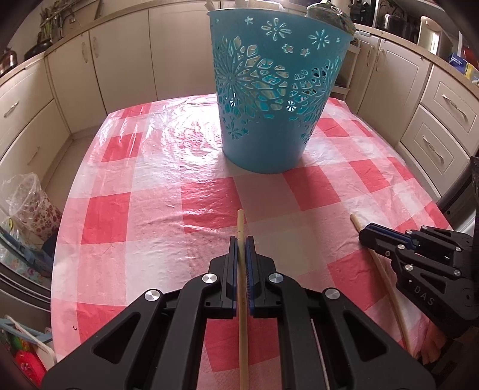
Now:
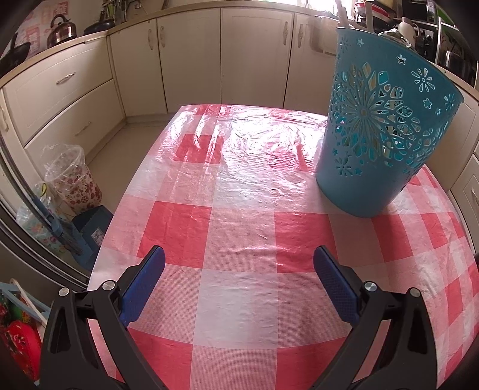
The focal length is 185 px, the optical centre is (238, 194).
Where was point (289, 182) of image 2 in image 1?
[196, 157]
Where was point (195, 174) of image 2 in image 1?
[118, 169]
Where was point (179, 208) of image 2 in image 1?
[107, 198]
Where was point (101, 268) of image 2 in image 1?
[58, 261]
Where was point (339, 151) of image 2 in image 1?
[226, 118]
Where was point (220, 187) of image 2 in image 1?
[137, 174]
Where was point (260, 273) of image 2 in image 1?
[170, 236]
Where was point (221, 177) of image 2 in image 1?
[138, 166]
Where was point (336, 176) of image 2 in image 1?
[232, 141]
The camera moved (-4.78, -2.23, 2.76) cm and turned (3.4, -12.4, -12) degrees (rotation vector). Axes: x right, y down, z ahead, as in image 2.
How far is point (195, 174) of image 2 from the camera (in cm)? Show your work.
Match in image 1: (118, 169)
Lens distortion: too large to triangulate
Depth: about 18.5 cm
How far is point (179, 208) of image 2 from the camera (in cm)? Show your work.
Match in image 1: (107, 198)
Lens distortion: too large to triangulate
Depth: about 15.7 cm
